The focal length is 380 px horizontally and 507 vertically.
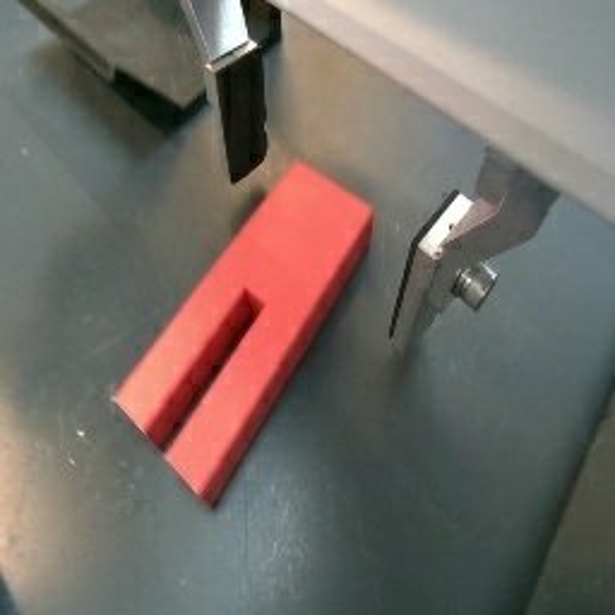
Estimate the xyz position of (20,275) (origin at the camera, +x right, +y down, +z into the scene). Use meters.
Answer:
(-0.124, -0.011, 0.164)

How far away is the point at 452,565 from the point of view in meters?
0.111

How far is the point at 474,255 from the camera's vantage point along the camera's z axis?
10.0 cm

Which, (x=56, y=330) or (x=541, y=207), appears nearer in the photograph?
(x=541, y=207)

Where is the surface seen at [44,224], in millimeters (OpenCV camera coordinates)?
(-121, -30, 176)

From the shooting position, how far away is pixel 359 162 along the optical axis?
0.182 metres

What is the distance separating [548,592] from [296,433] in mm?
78

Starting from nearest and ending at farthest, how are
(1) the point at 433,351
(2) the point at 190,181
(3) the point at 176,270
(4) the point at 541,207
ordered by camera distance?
(4) the point at 541,207, (1) the point at 433,351, (3) the point at 176,270, (2) the point at 190,181

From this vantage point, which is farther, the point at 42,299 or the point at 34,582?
the point at 42,299

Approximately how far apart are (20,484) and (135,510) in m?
0.043

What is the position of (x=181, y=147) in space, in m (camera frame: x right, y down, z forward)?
(-0.062, -0.062, 0.193)

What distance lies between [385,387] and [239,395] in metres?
0.052

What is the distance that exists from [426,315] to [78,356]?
0.434 feet

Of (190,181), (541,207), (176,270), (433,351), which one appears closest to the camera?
(541,207)

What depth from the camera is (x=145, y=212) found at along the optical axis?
0.577 feet

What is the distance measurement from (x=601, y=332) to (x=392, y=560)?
0.336ft

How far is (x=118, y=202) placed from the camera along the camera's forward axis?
17.9 centimetres

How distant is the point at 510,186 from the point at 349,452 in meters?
0.078

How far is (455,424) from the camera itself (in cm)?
12.8

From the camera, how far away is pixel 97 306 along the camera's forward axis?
155 millimetres

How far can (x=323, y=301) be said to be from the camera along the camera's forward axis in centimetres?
13.6

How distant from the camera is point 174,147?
0.193 meters

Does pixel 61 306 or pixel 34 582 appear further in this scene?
pixel 61 306
